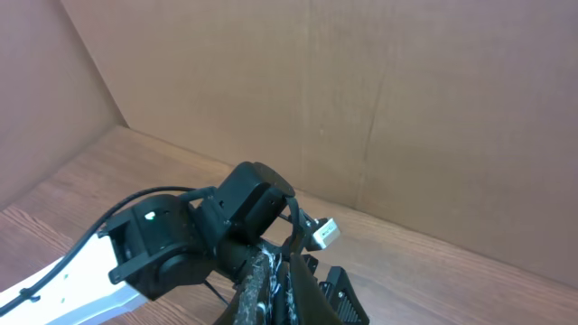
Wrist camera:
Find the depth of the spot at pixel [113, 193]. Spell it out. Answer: Eight hundred twenty-three millimetres.
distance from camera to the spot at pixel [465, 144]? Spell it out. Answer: Four hundred eighty-two millimetres.
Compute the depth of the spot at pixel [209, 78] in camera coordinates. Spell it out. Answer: Six hundred sixty-six millimetres.
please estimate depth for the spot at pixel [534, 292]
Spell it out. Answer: Five hundred seventy millimetres.
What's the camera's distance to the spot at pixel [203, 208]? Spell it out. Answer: Two hundred ninety-six millimetres.
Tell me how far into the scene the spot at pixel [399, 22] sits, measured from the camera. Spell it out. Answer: Four hundred seven millimetres.
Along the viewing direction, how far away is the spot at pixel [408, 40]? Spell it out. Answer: Four hundred seventeen millimetres.
